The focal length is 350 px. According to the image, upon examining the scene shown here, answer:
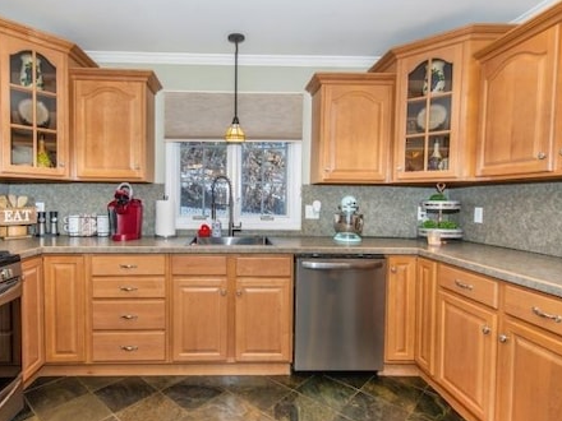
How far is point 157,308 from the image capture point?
7.41 feet

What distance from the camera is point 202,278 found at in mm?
2305

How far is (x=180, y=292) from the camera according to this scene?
228cm

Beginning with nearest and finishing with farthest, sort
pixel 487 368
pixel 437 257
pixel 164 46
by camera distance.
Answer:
pixel 487 368
pixel 437 257
pixel 164 46

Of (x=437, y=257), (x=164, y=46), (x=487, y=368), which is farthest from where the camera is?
(x=164, y=46)

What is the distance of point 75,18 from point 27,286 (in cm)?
182

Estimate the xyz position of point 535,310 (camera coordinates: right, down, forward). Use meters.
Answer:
(1.05, 0.42, 1.60)

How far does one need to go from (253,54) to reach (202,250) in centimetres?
173

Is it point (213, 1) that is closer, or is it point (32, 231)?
point (213, 1)

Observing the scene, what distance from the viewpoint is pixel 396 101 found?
2.68 m

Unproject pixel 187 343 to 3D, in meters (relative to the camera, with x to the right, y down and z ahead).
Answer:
(-0.65, 0.91, 2.30)

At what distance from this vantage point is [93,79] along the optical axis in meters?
2.43

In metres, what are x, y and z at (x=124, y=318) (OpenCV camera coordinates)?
(-1.06, 0.73, 2.22)

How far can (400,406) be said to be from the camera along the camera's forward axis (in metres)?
2.17

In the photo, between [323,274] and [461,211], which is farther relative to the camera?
[461,211]

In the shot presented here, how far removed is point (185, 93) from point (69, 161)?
1091 mm

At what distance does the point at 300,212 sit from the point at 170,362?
158cm

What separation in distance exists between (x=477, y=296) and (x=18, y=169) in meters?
2.84

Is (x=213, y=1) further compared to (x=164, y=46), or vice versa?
(x=164, y=46)

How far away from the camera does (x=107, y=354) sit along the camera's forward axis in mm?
2211

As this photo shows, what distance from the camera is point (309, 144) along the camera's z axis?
3086 millimetres

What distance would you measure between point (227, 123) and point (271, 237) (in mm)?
1045

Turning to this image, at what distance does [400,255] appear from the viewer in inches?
97.2
